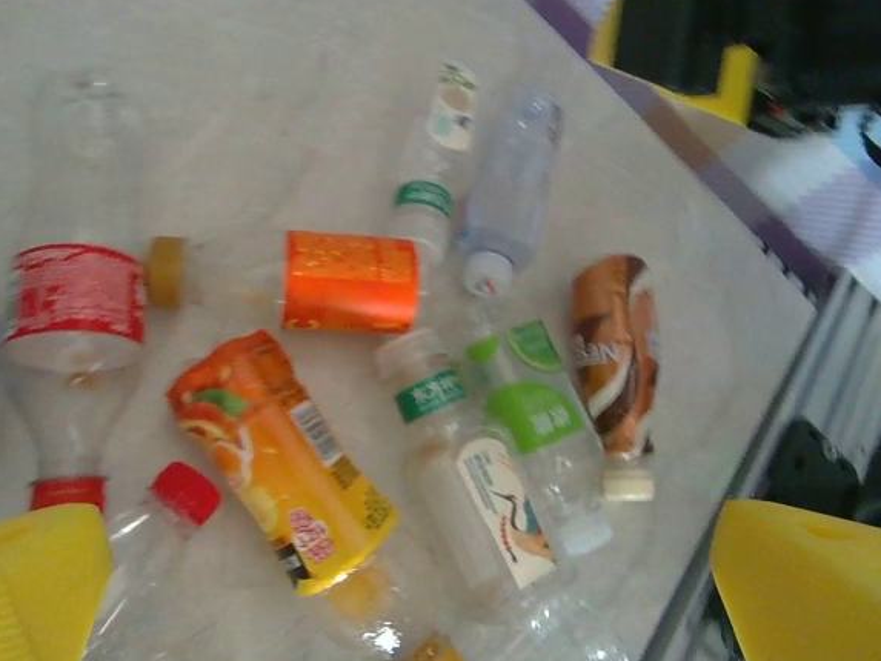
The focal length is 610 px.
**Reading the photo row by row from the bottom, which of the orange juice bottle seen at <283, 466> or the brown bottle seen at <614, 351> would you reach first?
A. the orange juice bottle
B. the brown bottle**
A.

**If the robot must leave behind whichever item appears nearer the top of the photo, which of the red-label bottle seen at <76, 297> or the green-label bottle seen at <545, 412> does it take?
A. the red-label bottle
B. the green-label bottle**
B.

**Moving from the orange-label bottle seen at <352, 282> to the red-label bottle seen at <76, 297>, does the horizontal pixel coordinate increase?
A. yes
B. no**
B.

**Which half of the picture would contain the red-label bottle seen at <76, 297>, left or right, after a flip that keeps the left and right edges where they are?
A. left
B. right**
A.

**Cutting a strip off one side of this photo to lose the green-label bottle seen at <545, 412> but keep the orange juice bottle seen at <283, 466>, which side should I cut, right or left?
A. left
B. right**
B.

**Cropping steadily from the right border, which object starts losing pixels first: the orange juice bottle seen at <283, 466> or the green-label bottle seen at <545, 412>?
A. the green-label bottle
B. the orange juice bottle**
A.

